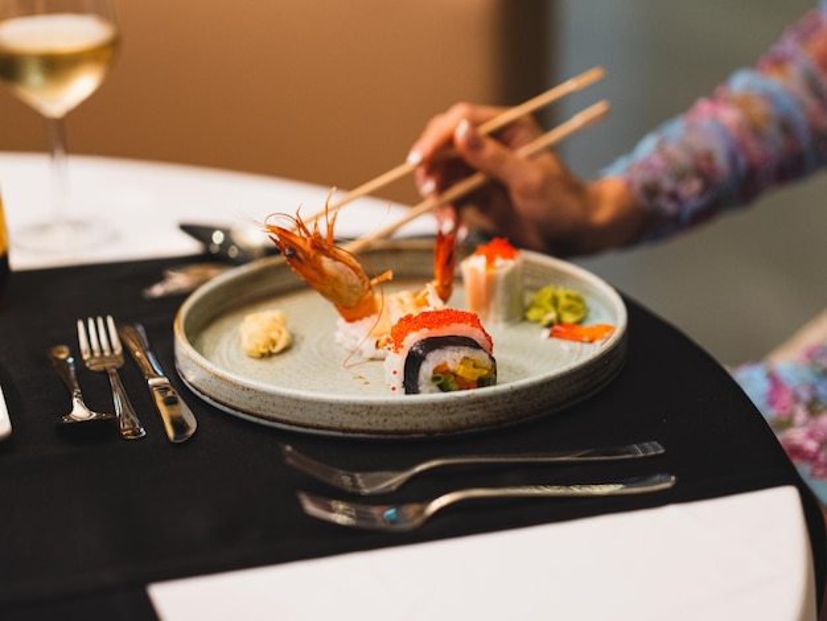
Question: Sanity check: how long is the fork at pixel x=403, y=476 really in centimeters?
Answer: 17.8cm

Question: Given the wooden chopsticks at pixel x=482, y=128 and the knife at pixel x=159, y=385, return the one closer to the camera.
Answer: the knife

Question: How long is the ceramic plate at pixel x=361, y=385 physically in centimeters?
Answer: 24.1cm

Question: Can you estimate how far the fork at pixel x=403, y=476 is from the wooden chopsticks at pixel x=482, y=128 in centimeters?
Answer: 45.2cm

